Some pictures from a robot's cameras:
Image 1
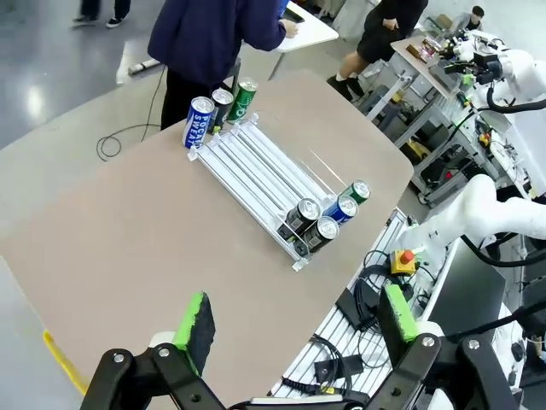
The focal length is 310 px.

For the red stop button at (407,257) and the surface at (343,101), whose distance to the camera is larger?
surface at (343,101)
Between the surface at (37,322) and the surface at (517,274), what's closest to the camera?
surface at (37,322)
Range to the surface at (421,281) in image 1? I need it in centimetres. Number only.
102.3
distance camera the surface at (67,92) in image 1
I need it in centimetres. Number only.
167.6
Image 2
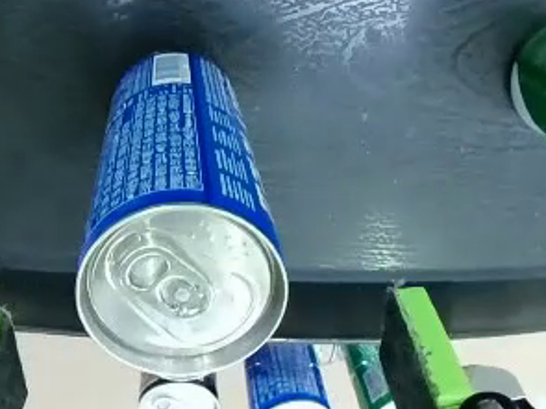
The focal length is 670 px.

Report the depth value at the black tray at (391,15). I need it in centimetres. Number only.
34.7
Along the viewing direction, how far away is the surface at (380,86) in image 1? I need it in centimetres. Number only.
254.7
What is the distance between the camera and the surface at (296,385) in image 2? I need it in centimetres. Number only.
41.4
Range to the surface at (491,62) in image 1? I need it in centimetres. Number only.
64.5
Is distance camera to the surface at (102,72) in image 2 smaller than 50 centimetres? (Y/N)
Y
